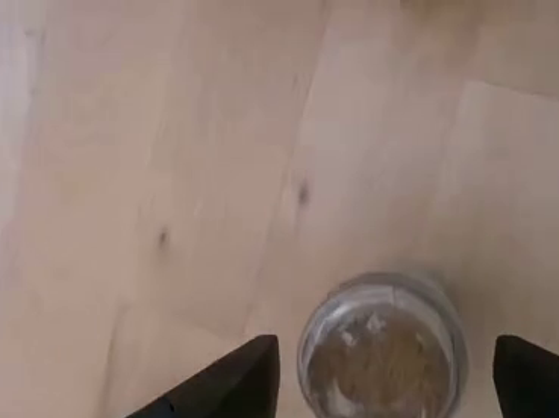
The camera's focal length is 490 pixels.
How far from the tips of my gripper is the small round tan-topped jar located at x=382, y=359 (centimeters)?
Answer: 0.3 centimeters
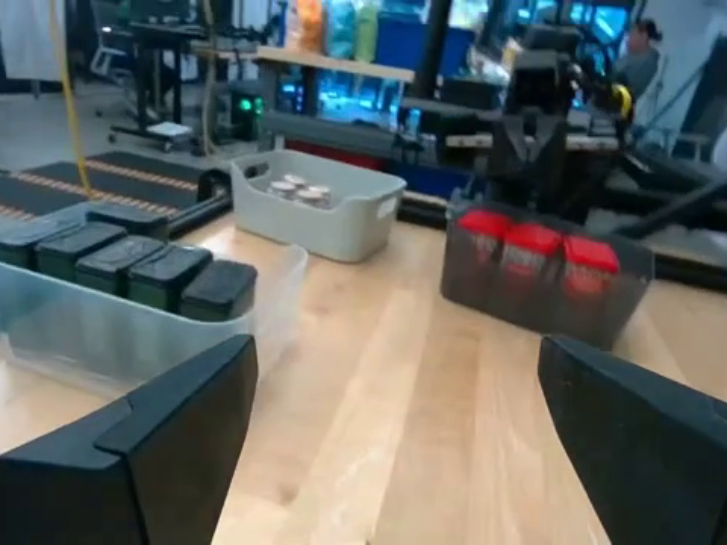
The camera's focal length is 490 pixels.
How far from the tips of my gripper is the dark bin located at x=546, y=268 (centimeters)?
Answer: 39.3 centimeters
